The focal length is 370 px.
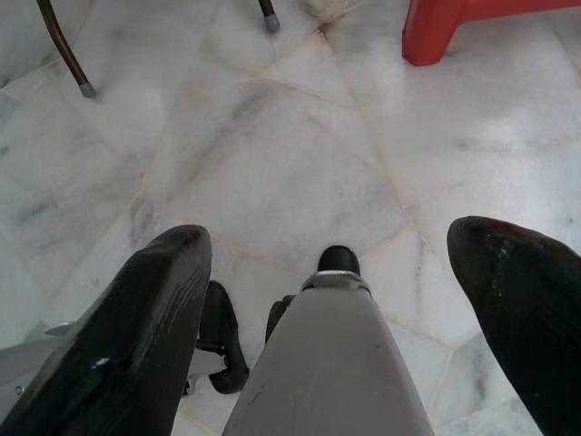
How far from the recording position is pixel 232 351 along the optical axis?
606mm

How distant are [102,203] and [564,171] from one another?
0.816 m

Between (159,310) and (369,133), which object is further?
(369,133)

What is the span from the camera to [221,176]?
0.663m

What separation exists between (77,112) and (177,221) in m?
0.331

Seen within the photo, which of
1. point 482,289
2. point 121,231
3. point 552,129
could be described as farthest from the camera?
point 121,231

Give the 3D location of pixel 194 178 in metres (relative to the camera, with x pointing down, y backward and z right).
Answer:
(-0.072, -0.673, -0.176)

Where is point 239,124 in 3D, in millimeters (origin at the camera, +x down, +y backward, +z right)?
(-168, -662, -93)

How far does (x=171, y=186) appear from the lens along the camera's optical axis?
68.1 cm

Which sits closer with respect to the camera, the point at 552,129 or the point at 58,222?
the point at 552,129

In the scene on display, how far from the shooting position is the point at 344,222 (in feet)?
2.025

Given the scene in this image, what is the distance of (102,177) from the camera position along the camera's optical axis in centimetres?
71.9

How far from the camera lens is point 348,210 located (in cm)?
61.7

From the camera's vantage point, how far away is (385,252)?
60.2cm

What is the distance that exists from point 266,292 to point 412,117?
0.387m

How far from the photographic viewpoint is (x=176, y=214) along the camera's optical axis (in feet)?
2.216

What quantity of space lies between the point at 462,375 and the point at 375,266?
0.213 metres

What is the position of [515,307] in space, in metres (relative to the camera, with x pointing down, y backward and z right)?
(0.018, -0.074, 0.046)

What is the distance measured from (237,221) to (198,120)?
0.205m

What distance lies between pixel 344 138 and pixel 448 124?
0.563 ft

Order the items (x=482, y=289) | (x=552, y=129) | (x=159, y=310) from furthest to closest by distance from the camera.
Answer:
(x=552, y=129), (x=482, y=289), (x=159, y=310)

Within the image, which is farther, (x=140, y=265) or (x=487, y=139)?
(x=487, y=139)

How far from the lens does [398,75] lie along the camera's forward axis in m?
0.616
